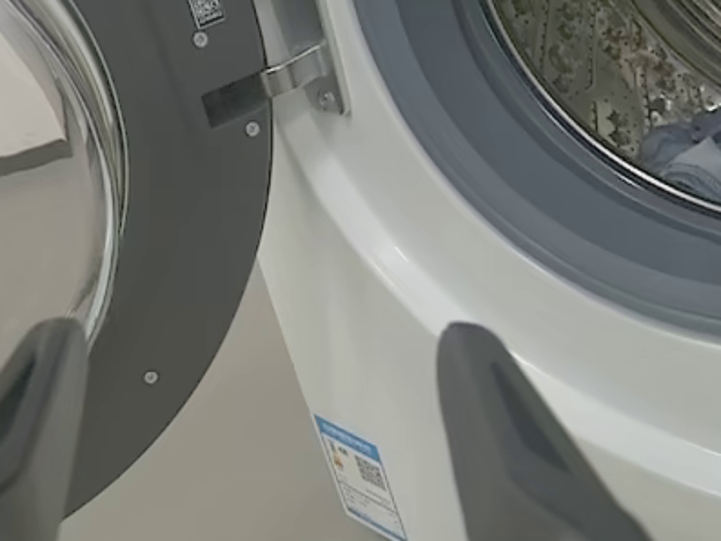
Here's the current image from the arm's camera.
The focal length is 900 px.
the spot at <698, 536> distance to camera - 45 centimeters
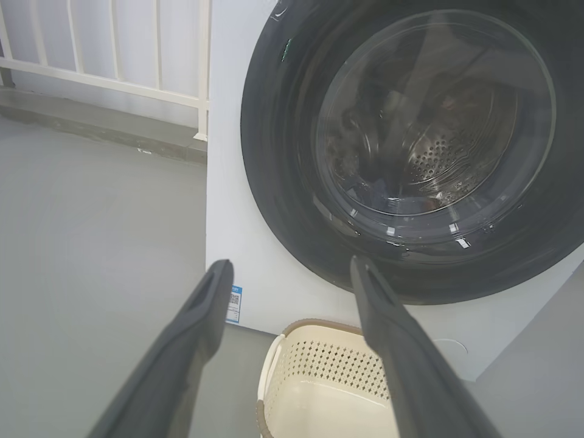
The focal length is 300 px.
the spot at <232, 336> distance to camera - 61 centimeters
